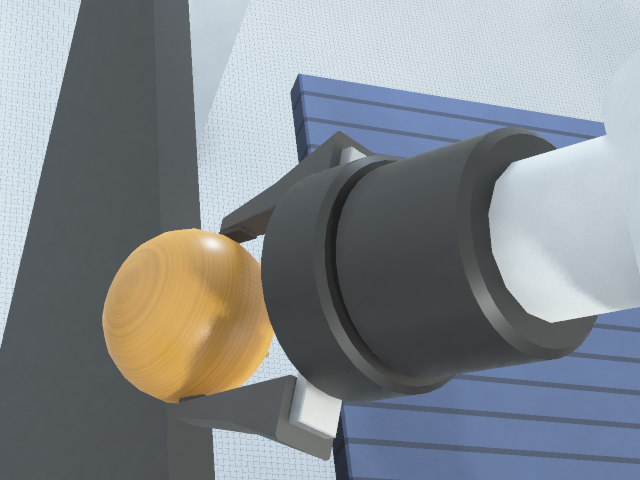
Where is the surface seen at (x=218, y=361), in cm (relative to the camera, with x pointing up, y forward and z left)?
(-4.6, 49.4, 3.9)

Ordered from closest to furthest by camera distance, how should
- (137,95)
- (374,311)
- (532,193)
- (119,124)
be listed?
(532,193) → (374,311) → (137,95) → (119,124)

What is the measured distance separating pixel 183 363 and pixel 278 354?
141.4 cm

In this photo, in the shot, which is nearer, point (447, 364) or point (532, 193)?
point (532, 193)

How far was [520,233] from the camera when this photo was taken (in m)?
0.378

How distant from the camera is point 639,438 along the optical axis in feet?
3.319

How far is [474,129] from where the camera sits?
1177 mm

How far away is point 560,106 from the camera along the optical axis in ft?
8.090

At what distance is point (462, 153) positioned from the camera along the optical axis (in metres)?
0.396

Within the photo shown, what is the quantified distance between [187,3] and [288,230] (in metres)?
0.328

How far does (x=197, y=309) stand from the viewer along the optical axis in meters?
0.488

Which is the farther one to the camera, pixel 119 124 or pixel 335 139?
pixel 119 124

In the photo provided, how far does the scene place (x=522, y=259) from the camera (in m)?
0.379

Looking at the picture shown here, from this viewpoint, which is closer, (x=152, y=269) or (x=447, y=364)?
(x=447, y=364)

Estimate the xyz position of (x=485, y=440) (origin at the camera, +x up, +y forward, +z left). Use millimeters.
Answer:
(-149, 963, -123)

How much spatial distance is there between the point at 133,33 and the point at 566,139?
55.2 centimetres

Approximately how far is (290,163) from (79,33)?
1.102 m

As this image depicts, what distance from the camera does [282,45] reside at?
7.625 ft

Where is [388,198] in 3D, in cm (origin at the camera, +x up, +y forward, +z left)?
(1.3, 40.8, -2.2)

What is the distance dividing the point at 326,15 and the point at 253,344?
1.967m

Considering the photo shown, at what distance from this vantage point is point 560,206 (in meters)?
0.369

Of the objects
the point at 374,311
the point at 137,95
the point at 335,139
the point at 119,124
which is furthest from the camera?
the point at 119,124

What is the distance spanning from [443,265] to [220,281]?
0.133 metres
